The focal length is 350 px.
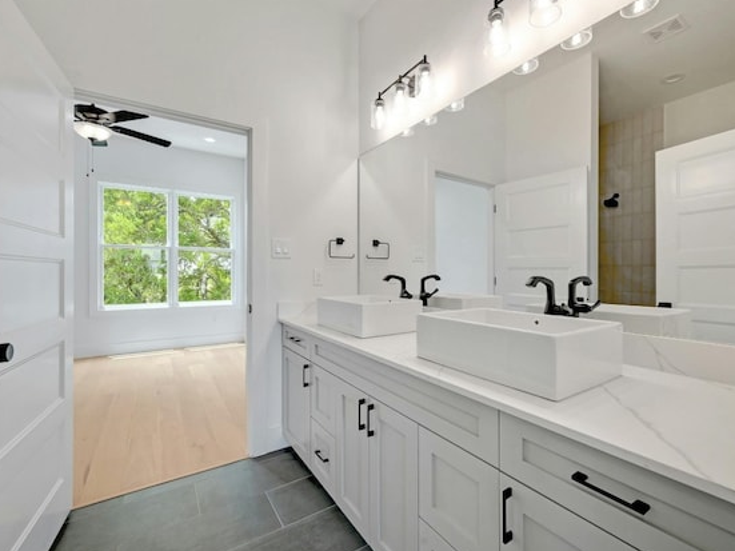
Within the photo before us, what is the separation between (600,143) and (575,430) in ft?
3.33

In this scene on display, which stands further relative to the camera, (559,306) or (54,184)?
(54,184)

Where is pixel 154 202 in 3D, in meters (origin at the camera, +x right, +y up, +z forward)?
(-2.94, 1.02, 5.08)

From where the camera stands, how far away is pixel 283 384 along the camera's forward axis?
223 cm

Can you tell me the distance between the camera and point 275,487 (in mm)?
1870

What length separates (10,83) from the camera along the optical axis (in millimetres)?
1176

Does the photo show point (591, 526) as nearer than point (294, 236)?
Yes

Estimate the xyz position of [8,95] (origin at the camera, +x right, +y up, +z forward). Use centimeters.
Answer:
(-111, 56, 117)

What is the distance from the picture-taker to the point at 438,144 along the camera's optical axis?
6.20 ft

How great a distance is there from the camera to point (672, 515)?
0.56 metres

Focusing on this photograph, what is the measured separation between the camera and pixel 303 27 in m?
2.36

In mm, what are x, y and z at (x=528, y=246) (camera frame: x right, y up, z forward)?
(677, 123, 1437)

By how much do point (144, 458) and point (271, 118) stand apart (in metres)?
2.21

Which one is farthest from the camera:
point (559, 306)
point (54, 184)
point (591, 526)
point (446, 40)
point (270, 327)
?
point (270, 327)

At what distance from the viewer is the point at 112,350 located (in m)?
4.76

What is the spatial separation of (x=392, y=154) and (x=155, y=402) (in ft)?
9.40

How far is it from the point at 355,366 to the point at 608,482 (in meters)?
0.94

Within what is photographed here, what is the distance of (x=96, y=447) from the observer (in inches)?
92.9

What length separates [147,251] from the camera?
200 inches

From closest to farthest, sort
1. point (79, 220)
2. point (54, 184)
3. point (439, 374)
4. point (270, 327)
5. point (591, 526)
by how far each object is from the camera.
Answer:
point (591, 526)
point (439, 374)
point (54, 184)
point (270, 327)
point (79, 220)

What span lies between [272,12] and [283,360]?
2.18 metres

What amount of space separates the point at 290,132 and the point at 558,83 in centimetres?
158

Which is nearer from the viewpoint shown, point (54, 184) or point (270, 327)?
point (54, 184)
